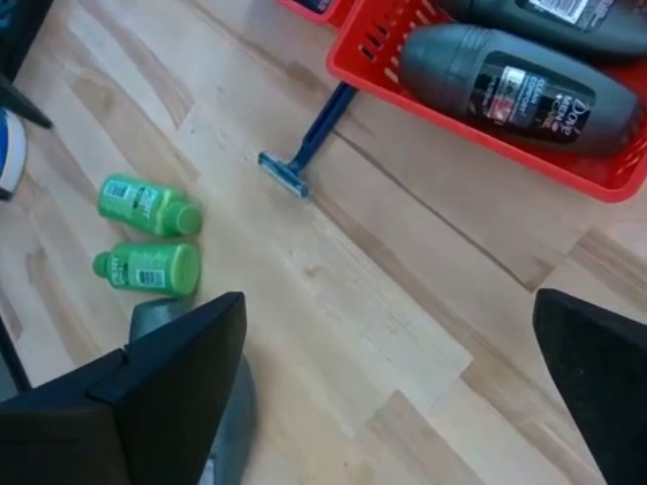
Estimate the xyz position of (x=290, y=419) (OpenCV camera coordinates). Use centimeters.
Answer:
(-2.0, 11.1, 27.6)

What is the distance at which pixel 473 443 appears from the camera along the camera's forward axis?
216 millimetres

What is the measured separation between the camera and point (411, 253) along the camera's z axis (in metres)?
0.245

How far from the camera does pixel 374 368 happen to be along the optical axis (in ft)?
0.820

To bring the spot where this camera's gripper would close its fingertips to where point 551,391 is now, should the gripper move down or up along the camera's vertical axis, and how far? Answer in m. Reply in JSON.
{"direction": "down", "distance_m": 0.053}

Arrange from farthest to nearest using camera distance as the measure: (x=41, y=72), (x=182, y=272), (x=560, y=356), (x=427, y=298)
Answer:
(x=41, y=72)
(x=182, y=272)
(x=427, y=298)
(x=560, y=356)

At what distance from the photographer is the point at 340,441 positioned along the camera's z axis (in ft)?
0.841

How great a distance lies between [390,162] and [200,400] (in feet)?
0.659

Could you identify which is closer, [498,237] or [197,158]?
[498,237]

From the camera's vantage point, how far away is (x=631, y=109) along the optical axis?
175mm

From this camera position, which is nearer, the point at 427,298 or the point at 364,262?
the point at 427,298

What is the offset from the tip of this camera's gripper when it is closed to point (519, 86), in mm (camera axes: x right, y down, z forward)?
(67, -87, 78)

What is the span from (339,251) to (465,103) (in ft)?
0.377

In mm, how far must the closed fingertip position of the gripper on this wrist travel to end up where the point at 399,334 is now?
142

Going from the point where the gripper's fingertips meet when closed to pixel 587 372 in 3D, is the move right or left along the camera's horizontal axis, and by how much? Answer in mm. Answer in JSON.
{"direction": "right", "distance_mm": 33}

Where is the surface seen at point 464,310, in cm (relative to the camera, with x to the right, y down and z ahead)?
(7.4, 3.6, 22.6)

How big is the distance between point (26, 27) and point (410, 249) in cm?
50.6

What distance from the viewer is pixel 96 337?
0.391m

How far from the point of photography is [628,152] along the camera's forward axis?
7.09 inches

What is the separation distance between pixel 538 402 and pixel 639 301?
6.6cm

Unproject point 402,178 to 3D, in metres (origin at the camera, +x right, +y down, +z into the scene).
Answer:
(0.046, -0.037, 0.253)

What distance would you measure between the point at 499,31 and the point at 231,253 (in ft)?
0.716

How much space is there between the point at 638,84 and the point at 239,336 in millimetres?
208

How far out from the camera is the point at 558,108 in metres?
0.183

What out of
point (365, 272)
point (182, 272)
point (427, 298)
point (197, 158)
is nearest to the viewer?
point (427, 298)

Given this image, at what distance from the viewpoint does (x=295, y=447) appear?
0.272 meters

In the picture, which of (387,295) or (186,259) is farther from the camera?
(186,259)
